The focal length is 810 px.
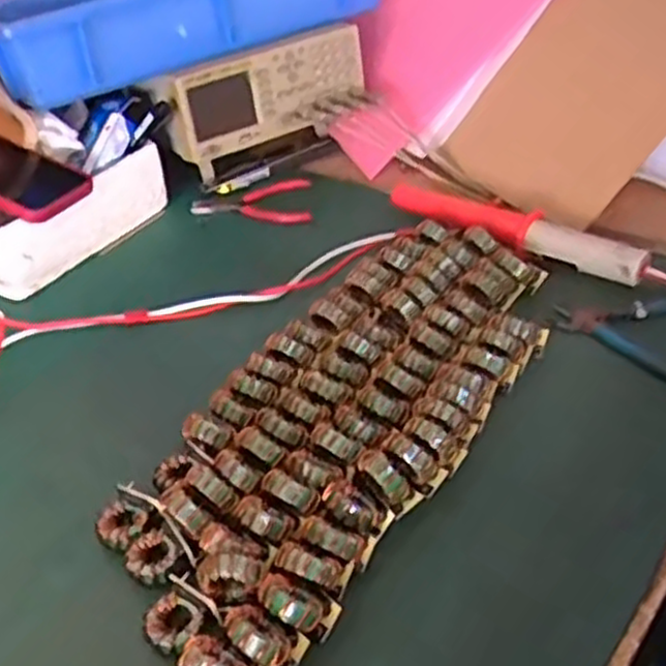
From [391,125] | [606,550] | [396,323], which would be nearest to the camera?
[606,550]

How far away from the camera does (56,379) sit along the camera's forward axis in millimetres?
612

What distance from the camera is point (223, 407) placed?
21.21 inches

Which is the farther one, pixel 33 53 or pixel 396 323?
pixel 33 53

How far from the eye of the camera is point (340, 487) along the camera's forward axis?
47.8cm

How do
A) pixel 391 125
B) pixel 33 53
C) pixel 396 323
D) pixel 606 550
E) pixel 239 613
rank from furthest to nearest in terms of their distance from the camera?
pixel 391 125 > pixel 33 53 > pixel 396 323 > pixel 606 550 > pixel 239 613

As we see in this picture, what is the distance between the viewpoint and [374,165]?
0.848m

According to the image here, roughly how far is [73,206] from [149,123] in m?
0.117

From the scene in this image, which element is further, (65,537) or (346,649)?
(65,537)

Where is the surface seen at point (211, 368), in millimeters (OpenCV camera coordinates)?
(-98, 29, 642)

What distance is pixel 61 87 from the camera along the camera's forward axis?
72.5cm

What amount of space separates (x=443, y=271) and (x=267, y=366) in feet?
0.577

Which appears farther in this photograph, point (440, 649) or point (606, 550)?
point (606, 550)

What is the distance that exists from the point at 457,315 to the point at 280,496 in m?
0.207

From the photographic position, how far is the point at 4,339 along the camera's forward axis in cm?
63.4

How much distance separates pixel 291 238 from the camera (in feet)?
2.556

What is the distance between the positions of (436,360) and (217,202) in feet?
1.169

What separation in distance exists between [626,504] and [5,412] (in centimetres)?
43.9

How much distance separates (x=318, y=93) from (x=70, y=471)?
48.1 centimetres

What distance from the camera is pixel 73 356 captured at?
0.634 meters

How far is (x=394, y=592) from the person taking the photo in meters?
0.445

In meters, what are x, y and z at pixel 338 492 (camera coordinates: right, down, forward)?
(0.003, 0.095, 0.474)

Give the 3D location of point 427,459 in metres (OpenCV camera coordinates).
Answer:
(0.058, 0.078, 0.496)
